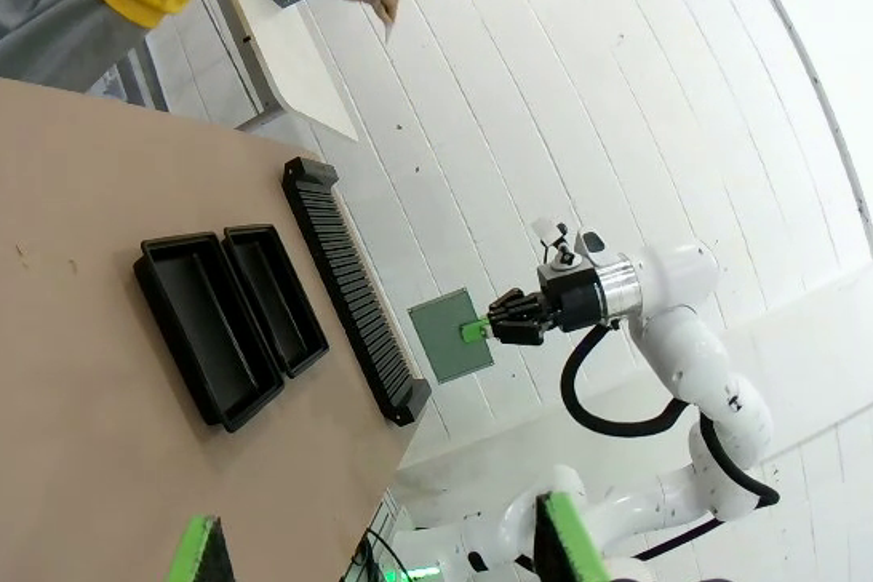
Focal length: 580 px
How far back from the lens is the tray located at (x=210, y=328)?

573 millimetres.

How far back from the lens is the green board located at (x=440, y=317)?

717 millimetres.

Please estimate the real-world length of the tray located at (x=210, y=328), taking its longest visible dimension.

188 millimetres.

